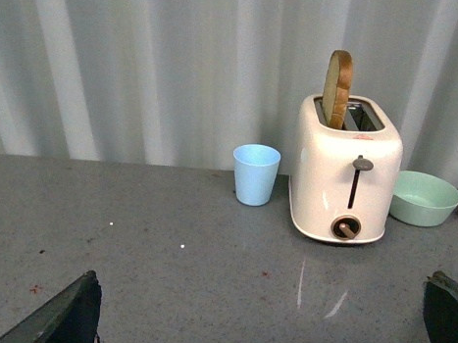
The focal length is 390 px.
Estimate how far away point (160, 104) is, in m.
0.708
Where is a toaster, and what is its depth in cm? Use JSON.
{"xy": [341, 180], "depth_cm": 50.6}
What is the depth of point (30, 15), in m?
0.668
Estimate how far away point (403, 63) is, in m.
0.644
